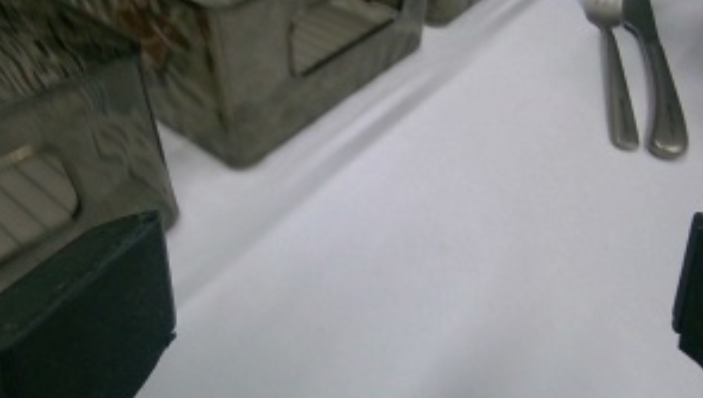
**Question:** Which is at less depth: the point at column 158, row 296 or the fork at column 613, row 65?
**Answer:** The point at column 158, row 296.

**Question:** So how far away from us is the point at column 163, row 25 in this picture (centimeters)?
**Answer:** About 20.3 centimeters.

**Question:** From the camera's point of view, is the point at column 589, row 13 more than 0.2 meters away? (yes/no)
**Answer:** Yes.

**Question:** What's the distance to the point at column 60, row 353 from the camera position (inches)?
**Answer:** About 2.5 inches.

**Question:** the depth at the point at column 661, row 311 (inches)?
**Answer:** About 7.5 inches.

